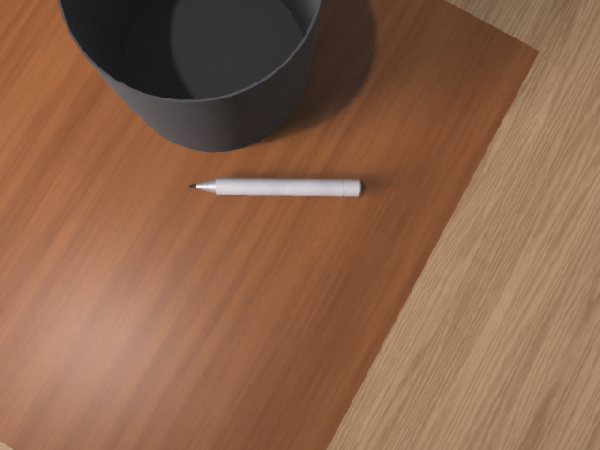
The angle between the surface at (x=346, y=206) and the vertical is 90°.
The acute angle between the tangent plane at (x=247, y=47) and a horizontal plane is 0°.
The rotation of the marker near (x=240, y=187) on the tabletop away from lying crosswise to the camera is 0°.
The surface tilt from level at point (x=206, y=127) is 89°.
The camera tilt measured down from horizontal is 82°.
